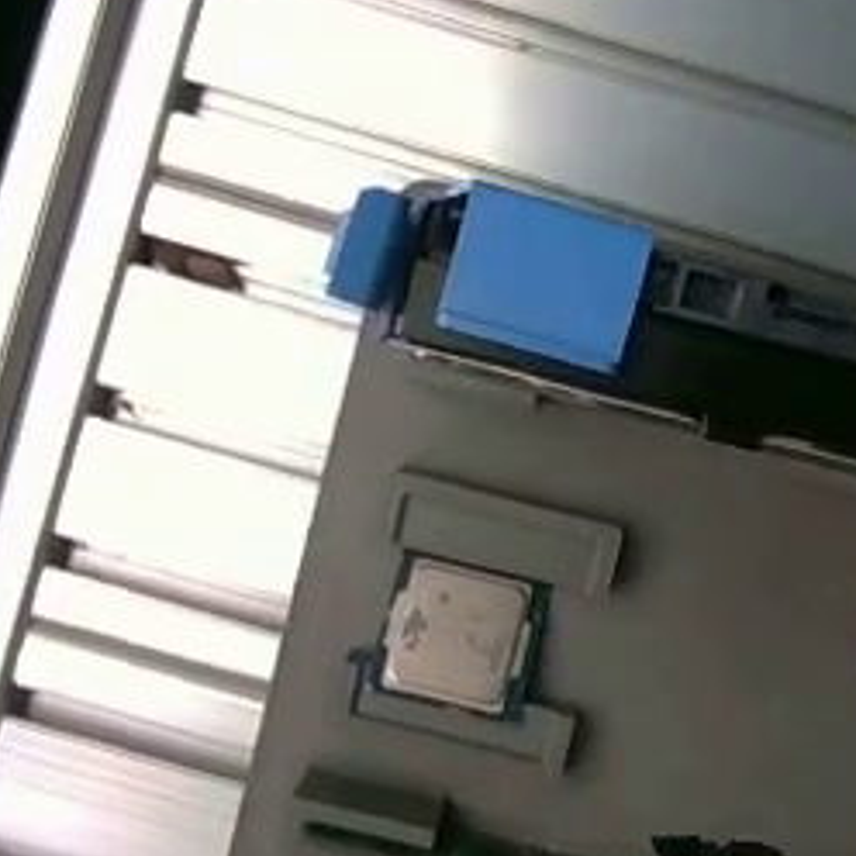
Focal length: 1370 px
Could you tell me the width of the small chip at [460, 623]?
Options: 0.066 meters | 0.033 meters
0.033 meters
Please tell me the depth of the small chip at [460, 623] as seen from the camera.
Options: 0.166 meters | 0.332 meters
0.332 meters
